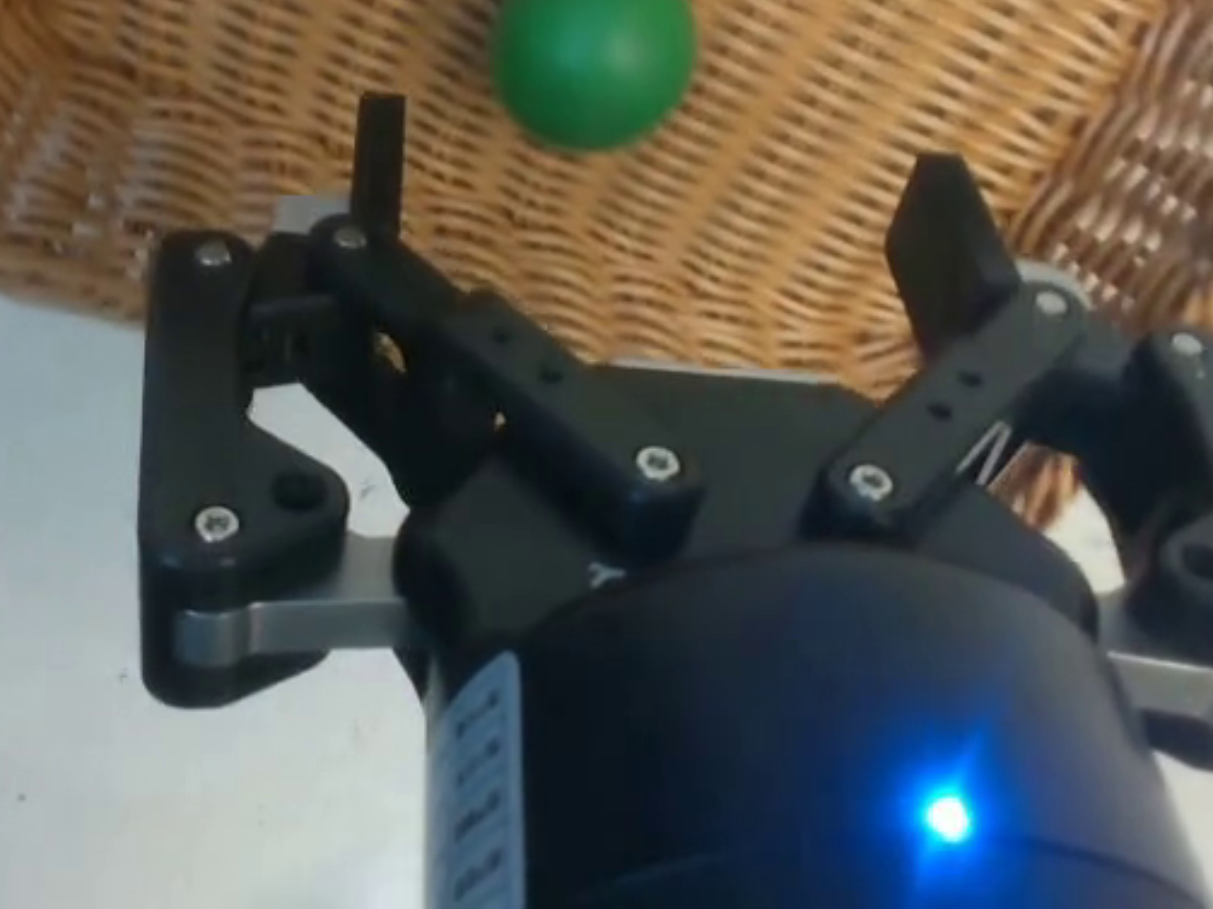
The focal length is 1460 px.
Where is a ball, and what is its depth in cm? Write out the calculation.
Pixel: (594, 44)
Opposite edges: (490, 43), (695, 43)
Span in pixels = 695 − 490 = 205 px
True span ≈ 4.3 cm
Depth = focal length × true span / span in pixels = 1460 × 4.3 / 205 = 30.6 cm
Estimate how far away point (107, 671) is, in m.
0.498
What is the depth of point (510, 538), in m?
0.139
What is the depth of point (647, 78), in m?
0.302
